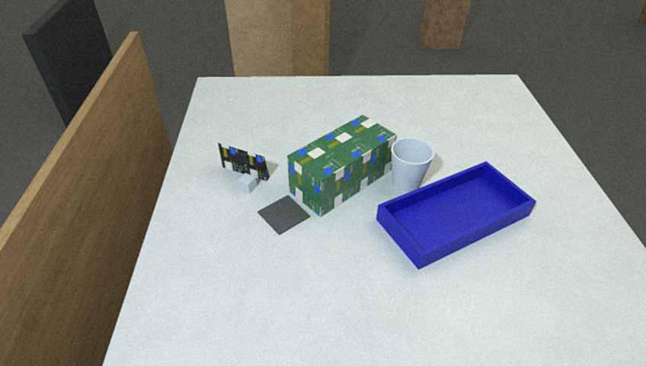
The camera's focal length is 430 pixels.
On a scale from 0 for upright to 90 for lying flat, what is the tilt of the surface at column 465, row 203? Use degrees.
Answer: 90°
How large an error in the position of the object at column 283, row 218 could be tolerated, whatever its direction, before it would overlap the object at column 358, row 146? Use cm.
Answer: 1.0 cm
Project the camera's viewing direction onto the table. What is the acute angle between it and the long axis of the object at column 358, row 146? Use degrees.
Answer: 47°
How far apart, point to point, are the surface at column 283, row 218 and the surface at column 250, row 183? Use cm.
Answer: 10.6 cm
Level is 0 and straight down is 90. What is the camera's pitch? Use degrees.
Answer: 43°
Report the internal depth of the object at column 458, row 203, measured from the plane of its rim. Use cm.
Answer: 3.3 cm
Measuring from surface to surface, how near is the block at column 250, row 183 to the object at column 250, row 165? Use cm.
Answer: 1.9 cm
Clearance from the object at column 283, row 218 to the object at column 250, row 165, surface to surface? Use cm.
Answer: 6.4 cm
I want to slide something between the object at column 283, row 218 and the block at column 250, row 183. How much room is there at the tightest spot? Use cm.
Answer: 5.4 cm
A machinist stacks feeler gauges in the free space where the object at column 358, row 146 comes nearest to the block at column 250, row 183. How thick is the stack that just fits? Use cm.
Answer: 7.0 cm
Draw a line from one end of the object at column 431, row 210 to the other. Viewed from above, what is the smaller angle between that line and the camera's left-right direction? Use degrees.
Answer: 29°
